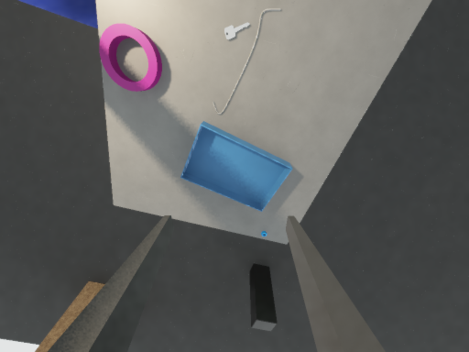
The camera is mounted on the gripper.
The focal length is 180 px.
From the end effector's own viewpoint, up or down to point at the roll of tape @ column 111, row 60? up
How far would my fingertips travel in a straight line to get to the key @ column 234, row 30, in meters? 0.358 m
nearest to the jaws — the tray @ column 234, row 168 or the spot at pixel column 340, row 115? the tray @ column 234, row 168
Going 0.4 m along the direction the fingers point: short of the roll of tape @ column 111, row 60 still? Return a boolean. false
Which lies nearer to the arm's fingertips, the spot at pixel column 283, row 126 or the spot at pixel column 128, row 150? the spot at pixel column 283, row 126
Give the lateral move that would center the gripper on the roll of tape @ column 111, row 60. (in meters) 0.247 m left
